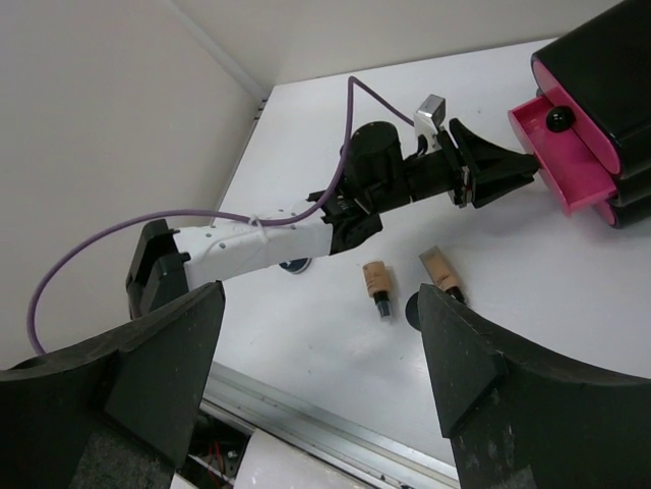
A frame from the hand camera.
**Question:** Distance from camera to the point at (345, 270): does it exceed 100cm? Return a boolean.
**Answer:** false

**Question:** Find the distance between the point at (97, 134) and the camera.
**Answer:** around 78.9cm

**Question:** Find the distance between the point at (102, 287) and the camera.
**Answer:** around 82.1cm

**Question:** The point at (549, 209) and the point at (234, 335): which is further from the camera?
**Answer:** the point at (234, 335)

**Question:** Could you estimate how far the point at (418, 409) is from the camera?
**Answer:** around 54.5cm

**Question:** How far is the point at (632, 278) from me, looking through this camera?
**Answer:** around 48.0cm

